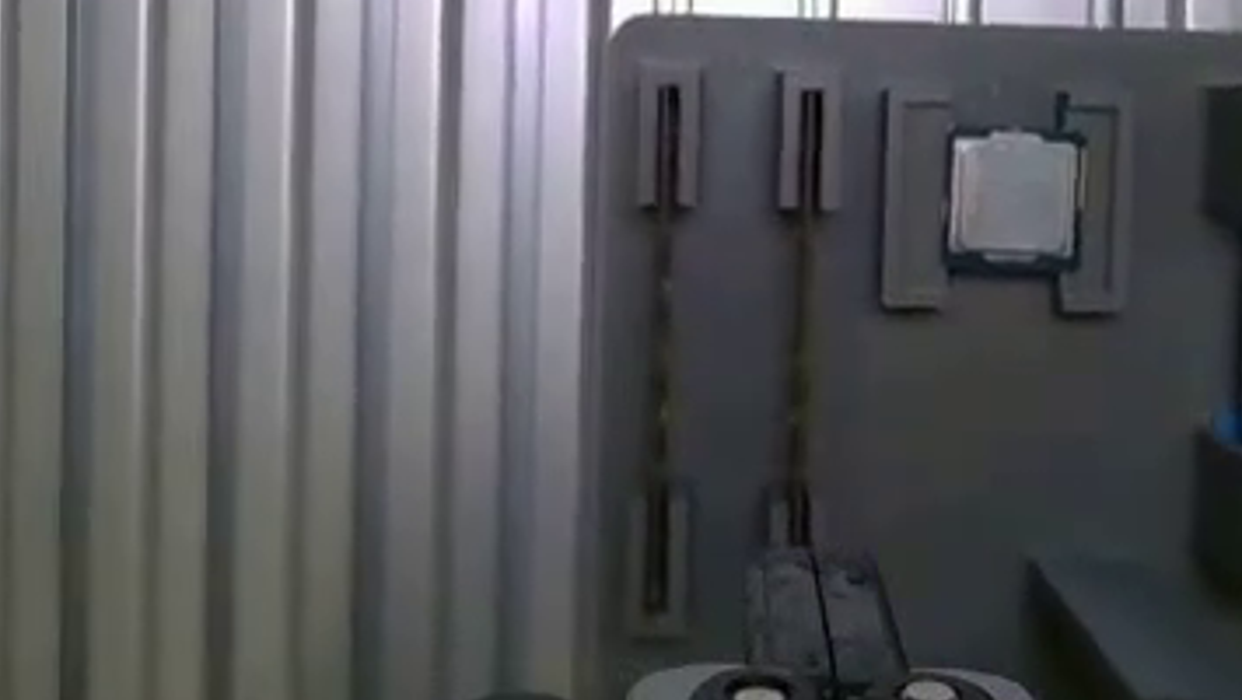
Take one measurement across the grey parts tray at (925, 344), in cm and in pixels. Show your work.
Physical size ≈ 17.2 cm
Edges: (597, 358), (1237, 375)
Apparent size = √((1237 - 597)² + (375 - 358)²) = 640 px
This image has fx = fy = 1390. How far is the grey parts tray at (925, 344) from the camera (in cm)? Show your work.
Depth = focal length × physical size / apparent size = 1390 × 17.2 / 640 = 37.4 cm
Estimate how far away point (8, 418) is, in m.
0.37
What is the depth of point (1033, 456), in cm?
37.0
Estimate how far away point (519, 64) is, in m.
0.37
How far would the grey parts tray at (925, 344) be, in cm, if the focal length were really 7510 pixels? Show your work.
Depth = focal length × physical size / apparent size = 7510 × 17.2 / 640 = 201.8 cm
